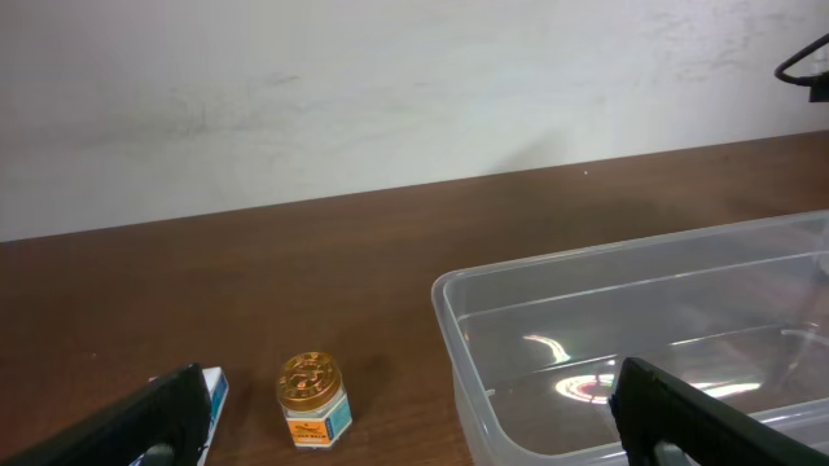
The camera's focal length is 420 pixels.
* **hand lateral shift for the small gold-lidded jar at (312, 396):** left: 2.4 in
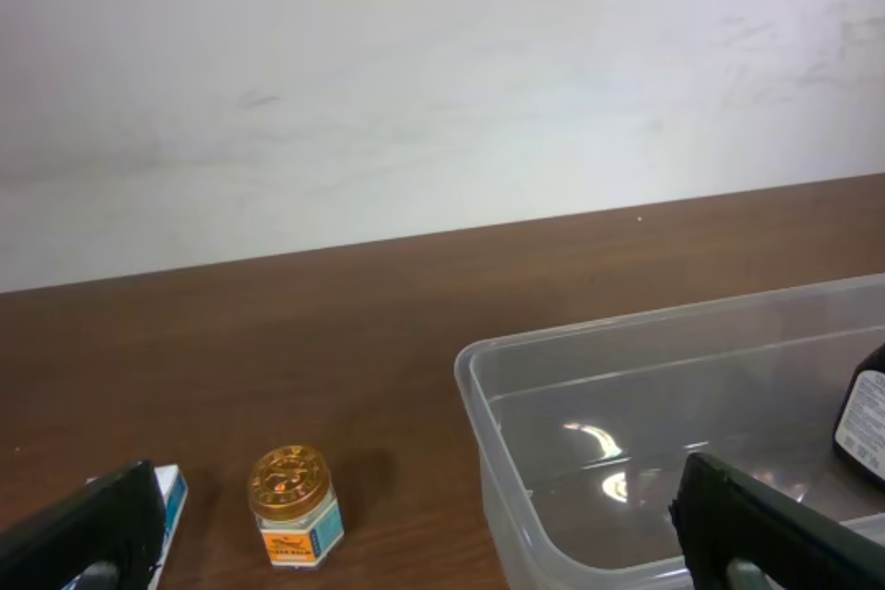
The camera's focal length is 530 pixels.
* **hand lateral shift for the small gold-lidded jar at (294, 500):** left: 2.4 in
